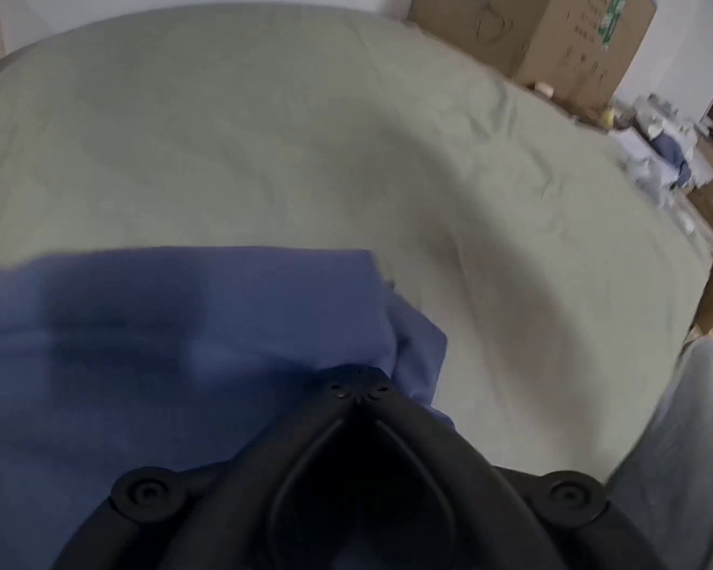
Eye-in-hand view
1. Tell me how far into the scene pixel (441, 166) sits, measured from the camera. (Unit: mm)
244mm
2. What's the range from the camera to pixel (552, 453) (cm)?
13cm
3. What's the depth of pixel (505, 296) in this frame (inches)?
7in
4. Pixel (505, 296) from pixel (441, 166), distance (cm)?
13cm
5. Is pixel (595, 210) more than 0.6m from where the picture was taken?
nope
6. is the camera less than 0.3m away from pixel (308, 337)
yep
